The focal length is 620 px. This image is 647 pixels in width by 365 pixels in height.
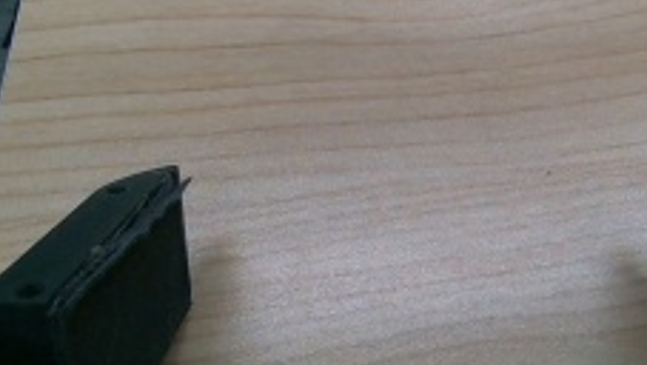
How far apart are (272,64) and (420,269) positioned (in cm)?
5.2

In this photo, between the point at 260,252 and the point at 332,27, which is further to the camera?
the point at 332,27

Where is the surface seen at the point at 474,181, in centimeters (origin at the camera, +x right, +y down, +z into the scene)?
(2.8, 0.0, 11.1)

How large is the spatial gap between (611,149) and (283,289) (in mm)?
65

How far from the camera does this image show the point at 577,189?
10.9 cm

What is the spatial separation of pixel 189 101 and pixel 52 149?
0.027 metres

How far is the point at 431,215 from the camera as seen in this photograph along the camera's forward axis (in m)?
0.109

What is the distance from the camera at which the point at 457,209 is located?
0.358 ft

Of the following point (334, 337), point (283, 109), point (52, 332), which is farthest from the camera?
point (283, 109)

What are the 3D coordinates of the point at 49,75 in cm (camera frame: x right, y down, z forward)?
(-5.5, -2.2, 12.9)

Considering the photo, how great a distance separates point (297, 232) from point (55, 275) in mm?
49

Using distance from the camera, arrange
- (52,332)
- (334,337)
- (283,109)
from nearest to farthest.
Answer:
(52,332)
(334,337)
(283,109)

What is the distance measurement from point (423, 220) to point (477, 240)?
0.010 m

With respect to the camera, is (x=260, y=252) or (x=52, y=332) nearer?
(x=52, y=332)

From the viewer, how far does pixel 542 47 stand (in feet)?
0.405

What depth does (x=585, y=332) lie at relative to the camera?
0.098 meters

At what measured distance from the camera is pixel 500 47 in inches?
4.89

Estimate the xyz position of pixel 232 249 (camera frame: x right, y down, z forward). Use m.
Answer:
(-0.016, 0.012, 0.110)

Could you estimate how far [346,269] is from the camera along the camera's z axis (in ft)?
0.348

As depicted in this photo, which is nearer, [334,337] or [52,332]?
[52,332]

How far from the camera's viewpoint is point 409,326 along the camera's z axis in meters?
0.101

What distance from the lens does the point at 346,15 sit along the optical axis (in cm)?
13.1
